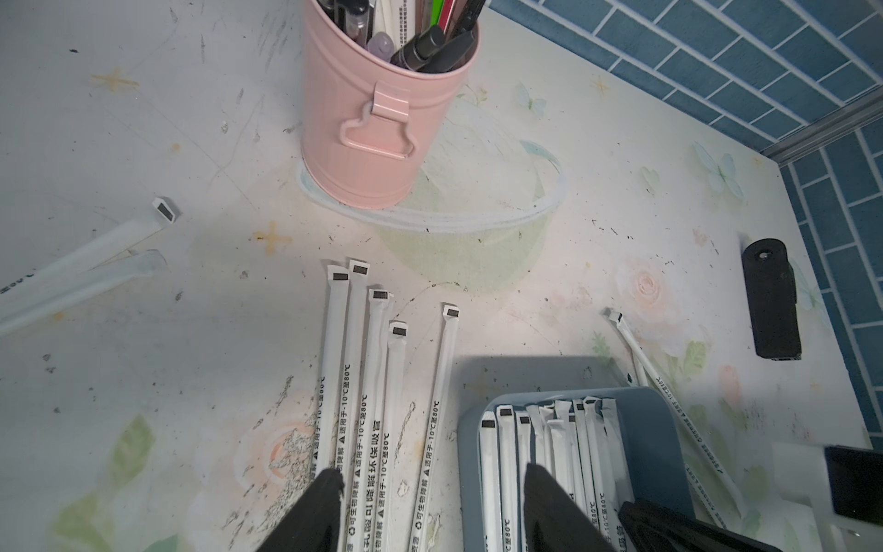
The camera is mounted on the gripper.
the pink cup left/right of gripper: left
tool tip to the pink cup along axis (cm): 11.3
the pink cup up/down offset (gripper frame) (cm; count down as positive): -9.6
